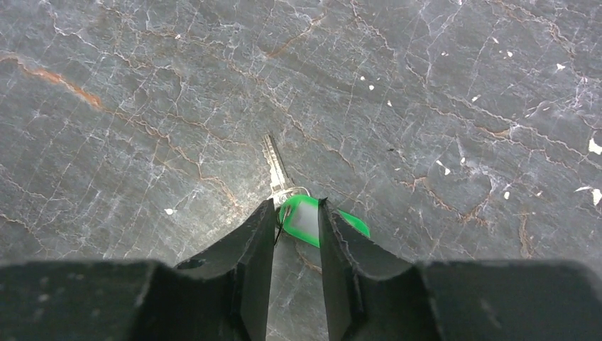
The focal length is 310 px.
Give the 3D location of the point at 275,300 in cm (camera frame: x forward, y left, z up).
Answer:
(15.8, 1.2, -6.6)

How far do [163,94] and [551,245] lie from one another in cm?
22.3

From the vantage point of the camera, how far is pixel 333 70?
0.174 meters

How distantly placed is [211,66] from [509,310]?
0.185 m

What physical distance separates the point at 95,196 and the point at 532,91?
0.817 feet

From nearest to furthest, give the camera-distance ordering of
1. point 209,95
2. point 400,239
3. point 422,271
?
point 422,271 < point 400,239 < point 209,95

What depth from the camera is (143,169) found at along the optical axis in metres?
0.176

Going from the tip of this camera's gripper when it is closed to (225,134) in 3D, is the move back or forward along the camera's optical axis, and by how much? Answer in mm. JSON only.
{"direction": "forward", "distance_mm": 25}

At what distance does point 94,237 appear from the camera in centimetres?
17.2

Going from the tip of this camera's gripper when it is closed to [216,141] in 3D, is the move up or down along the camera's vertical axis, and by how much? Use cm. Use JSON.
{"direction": "up", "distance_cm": 3.4}

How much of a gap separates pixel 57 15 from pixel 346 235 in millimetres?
233

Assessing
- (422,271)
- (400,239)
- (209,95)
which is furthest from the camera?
(209,95)

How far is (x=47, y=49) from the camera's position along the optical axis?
19.4cm

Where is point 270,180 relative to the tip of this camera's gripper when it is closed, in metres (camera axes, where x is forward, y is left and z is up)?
(0.018, 0.014, 0.012)

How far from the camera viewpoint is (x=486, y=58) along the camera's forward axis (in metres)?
0.167

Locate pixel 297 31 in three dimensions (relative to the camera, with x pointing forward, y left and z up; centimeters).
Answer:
(18.0, 0.1, 8.2)

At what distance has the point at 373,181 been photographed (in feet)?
0.533

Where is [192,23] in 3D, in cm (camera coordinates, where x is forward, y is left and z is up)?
(18.8, 6.6, 9.1)

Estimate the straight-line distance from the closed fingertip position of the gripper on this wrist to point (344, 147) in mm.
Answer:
43

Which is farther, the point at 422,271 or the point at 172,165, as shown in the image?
the point at 172,165

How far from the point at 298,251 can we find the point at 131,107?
0.130 metres

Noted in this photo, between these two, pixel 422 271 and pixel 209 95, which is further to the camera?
pixel 209 95

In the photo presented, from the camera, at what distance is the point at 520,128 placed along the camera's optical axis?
0.160 metres

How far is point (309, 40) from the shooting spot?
7.04 inches

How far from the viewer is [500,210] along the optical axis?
0.506ft

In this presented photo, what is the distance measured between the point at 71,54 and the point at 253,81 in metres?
0.120
